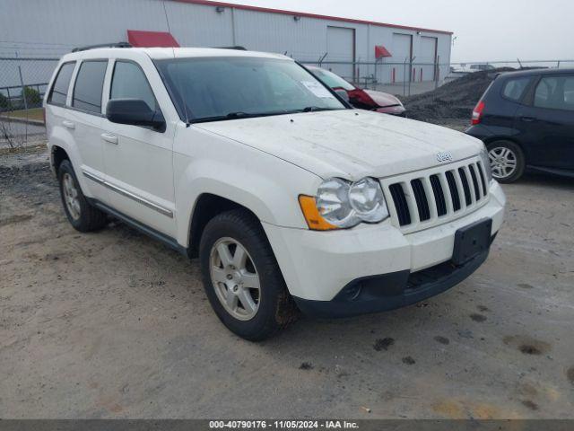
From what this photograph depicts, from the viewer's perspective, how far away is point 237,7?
96.6 feet

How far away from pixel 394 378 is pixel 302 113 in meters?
2.06

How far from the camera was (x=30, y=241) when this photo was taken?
202 inches

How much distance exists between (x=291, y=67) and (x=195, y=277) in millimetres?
2037

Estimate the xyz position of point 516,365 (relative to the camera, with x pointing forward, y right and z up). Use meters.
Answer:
(2.89, 1.33, -0.87)

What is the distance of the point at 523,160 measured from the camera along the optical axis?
6781 millimetres

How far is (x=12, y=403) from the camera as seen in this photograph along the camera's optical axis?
268 cm

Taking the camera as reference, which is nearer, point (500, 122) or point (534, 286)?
point (534, 286)

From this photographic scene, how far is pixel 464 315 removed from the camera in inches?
137

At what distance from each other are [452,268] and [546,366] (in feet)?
2.48

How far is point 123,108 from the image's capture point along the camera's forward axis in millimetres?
3320

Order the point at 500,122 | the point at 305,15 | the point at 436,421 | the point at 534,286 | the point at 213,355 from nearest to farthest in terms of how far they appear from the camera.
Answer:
the point at 436,421, the point at 213,355, the point at 534,286, the point at 500,122, the point at 305,15

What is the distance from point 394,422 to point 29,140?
1261 cm

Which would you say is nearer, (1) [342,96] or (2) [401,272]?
(2) [401,272]

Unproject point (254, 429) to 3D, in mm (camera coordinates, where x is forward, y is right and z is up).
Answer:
(2477, -163, -1062)

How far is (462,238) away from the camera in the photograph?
288cm

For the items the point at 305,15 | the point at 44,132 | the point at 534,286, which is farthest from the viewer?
the point at 305,15

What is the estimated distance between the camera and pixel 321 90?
444 centimetres

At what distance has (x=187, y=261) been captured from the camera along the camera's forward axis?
4551 mm

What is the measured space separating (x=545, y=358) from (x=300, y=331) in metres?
1.49

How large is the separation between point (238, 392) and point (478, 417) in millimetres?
1247

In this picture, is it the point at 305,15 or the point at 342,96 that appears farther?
the point at 305,15

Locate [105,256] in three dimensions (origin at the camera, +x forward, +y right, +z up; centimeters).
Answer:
(472, -172, -39)
